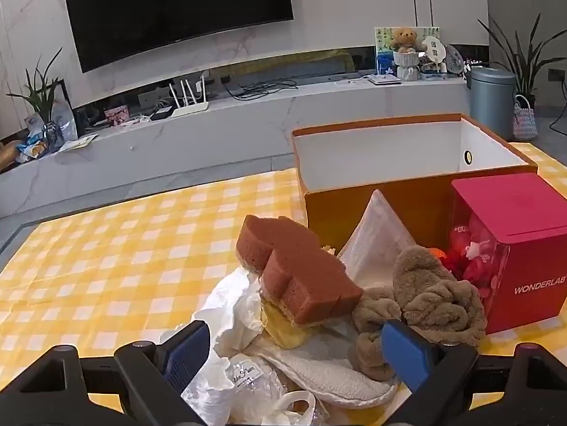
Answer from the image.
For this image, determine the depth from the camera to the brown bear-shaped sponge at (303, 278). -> 27.5cm.
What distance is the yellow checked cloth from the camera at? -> 47.6cm.
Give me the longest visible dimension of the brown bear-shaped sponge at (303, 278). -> 11.7cm.
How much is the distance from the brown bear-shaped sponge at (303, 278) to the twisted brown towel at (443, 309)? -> 12.6cm.
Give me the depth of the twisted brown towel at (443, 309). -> 28.9cm.
